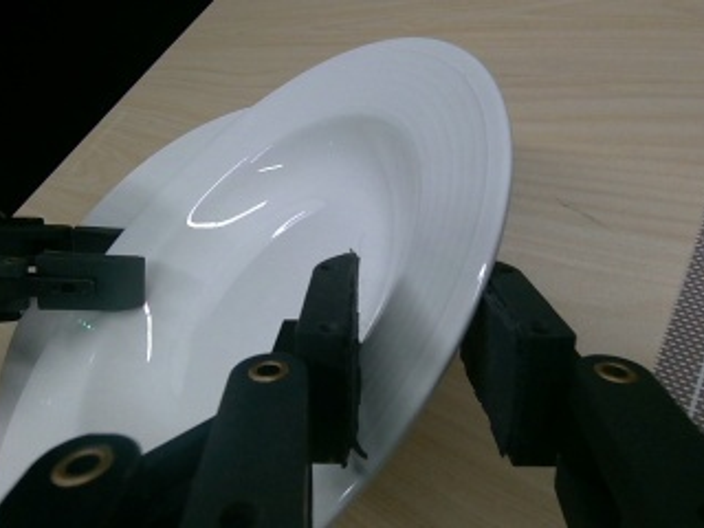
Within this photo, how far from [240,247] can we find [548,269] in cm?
13.4

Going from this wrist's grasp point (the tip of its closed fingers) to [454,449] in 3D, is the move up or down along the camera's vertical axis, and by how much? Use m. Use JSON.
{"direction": "down", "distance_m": 0.059}

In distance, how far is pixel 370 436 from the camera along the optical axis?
8.4 cm

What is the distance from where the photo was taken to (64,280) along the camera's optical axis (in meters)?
0.199

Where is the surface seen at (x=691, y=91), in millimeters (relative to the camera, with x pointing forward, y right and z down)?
(203, 149, -76)

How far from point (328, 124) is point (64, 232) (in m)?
0.146

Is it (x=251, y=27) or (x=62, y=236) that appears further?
(x=251, y=27)

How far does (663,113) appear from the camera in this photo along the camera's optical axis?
0.667 feet

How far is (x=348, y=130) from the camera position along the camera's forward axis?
195 mm

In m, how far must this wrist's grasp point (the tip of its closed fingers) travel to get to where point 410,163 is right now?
0.062

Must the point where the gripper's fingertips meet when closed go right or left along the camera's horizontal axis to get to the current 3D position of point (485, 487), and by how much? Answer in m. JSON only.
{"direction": "right", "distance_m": 0.031}

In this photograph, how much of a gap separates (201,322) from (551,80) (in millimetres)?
210

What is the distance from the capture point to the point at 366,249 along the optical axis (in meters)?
0.175

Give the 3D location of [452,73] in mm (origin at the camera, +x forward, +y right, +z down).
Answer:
(150, 32, -60)

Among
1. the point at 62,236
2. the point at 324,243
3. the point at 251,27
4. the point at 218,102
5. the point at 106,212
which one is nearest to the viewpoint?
the point at 324,243

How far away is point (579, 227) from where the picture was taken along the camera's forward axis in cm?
19.2

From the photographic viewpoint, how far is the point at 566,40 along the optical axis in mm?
254

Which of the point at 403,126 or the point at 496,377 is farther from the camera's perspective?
the point at 403,126

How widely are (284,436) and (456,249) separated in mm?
53

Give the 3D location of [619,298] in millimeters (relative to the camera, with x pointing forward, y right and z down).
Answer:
(170, 98, 12)

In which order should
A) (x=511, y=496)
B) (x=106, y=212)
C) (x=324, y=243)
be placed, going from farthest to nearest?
1. (x=106, y=212)
2. (x=324, y=243)
3. (x=511, y=496)

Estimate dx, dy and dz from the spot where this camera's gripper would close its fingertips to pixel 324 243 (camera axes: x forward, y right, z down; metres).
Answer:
(0.082, -0.024, -0.015)

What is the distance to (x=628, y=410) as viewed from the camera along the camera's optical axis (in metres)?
0.061

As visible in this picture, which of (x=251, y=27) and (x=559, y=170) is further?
(x=251, y=27)

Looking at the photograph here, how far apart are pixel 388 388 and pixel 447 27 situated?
289 mm

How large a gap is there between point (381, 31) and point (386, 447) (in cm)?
32.6

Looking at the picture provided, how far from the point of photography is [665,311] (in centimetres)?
16.1
